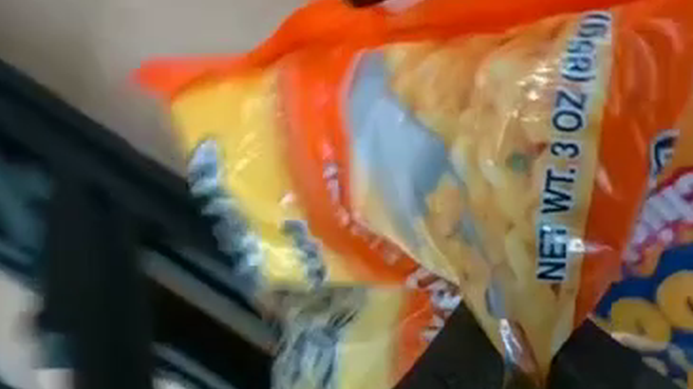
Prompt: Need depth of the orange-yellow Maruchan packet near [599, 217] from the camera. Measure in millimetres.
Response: Depth: 77 millimetres.

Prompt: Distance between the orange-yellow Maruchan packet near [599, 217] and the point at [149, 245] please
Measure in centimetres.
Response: 16.3 centimetres or so.

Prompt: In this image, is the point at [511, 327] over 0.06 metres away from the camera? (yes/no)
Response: yes

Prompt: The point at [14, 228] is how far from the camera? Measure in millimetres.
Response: Roughly 234 millimetres from the viewpoint.

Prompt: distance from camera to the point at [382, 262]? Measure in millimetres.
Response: Its depth is about 100 millimetres.

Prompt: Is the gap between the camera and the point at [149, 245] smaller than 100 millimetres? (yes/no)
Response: no

